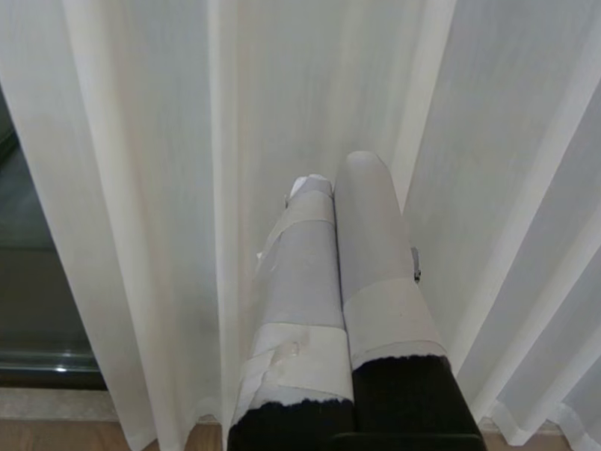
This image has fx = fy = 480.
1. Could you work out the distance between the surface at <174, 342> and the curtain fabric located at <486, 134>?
Estimated: 24.2 inches.
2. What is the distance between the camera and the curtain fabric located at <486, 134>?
That's 23.6 inches.
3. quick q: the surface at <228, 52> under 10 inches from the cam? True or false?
false
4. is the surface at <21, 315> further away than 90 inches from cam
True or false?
false
